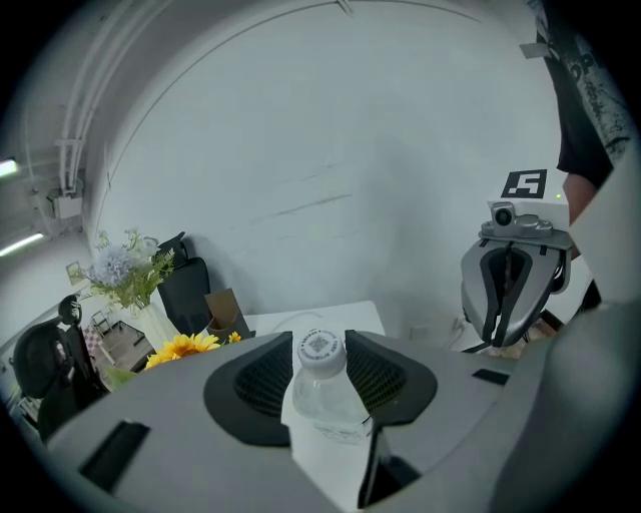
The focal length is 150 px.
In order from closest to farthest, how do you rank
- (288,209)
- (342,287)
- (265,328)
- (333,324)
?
1. (333,324)
2. (265,328)
3. (288,209)
4. (342,287)

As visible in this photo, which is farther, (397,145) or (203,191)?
(203,191)

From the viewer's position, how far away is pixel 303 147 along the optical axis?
0.475m

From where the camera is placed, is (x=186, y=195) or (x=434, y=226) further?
(x=186, y=195)

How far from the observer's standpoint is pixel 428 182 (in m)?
0.453

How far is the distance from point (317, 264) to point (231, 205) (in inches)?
18.02

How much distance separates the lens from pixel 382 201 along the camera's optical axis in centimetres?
50.5

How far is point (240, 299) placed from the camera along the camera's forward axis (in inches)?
29.97

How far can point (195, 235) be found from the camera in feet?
2.211

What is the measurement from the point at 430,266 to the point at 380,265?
22.5cm

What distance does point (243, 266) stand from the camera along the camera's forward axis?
686mm

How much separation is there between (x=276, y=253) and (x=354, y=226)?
34.0 cm

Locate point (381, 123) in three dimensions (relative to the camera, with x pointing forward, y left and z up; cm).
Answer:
(40.7, -21.6, 47.6)

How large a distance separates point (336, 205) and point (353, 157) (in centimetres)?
18.4

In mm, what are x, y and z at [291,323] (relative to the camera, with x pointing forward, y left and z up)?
(428, 84, -195)

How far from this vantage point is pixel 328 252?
0.601 m

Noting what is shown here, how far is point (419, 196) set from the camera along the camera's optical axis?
47.6 cm

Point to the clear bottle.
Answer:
(322,394)
